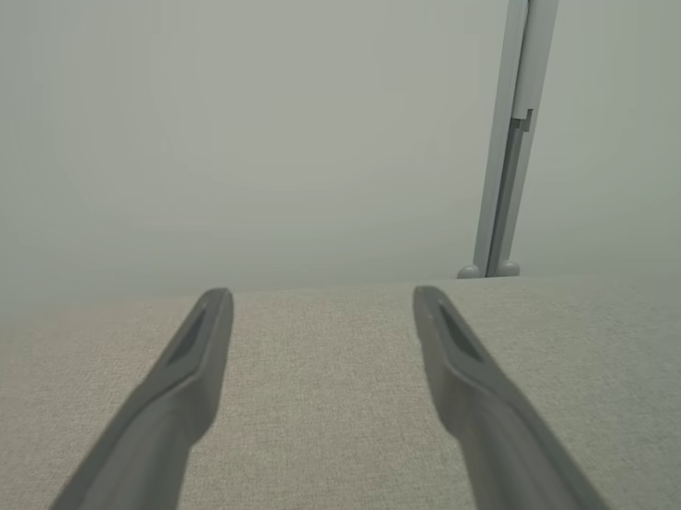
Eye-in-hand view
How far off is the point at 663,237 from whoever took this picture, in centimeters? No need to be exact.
85
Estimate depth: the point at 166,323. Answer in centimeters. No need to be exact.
43
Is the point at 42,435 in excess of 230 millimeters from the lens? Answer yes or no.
yes
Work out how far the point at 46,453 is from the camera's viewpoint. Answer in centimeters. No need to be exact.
28
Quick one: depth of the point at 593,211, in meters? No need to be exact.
0.82
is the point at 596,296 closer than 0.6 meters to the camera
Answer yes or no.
yes
